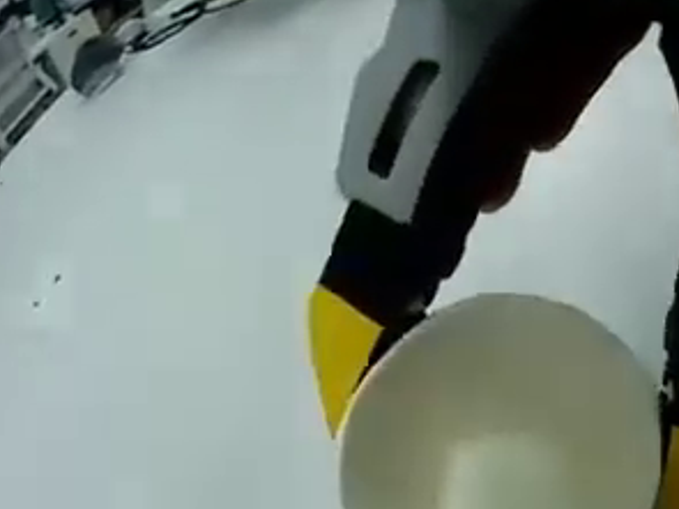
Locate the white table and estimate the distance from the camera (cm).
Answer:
(111, 399), 30.7 cm

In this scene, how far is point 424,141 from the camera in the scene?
9.9 cm

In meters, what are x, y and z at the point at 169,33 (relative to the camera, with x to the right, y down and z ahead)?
(-0.373, -0.445, 0.882)

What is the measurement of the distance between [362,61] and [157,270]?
28.8cm

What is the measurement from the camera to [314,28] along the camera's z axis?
1.981ft

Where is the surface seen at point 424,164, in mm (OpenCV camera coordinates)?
(17, -19, 100)

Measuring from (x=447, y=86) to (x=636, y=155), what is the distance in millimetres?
267

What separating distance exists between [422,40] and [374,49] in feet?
1.456

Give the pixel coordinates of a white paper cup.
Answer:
(498, 450)

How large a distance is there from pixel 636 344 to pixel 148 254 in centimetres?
36.3

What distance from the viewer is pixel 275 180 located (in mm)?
389

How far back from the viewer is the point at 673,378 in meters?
0.080

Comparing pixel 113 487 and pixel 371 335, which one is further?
pixel 113 487

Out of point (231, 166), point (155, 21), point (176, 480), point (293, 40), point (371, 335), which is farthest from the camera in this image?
point (155, 21)

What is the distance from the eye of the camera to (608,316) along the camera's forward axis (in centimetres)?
22.2

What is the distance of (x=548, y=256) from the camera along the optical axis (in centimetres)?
25.8

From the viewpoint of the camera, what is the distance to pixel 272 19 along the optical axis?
0.696 meters

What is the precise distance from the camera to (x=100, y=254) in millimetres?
424

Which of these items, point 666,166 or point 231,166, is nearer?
point 666,166
